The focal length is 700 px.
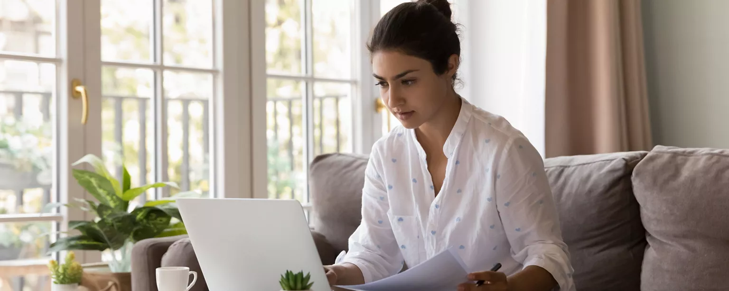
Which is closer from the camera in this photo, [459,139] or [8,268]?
[459,139]

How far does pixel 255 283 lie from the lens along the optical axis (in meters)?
1.15

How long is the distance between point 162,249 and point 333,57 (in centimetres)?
140

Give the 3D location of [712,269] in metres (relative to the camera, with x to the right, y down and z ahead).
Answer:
(0.75, 0.27, 1.52)

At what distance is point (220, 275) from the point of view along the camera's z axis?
119 cm

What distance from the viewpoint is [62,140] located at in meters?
2.29

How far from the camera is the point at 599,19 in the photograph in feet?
8.35

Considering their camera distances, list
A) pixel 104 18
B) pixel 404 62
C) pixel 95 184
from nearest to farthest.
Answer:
pixel 404 62, pixel 95 184, pixel 104 18

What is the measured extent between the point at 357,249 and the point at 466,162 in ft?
1.06

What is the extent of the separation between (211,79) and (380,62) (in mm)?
1317

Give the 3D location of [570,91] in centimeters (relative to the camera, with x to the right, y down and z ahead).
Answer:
(78, -20, 266)

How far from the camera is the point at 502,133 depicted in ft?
4.82

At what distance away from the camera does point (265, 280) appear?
1139mm

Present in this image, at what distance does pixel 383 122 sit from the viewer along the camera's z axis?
313cm

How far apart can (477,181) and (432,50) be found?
29 centimetres

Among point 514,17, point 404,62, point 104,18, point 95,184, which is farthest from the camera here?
point 514,17

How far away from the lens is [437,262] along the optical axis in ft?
3.47

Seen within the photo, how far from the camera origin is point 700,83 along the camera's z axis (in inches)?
94.4

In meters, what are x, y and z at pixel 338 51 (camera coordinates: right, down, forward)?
(-0.11, -0.40, 3.03)

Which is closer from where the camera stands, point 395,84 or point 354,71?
point 395,84

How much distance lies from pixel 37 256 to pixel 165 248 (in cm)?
69

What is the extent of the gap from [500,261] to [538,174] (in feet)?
0.68

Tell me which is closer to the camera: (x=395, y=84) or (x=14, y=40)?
(x=395, y=84)
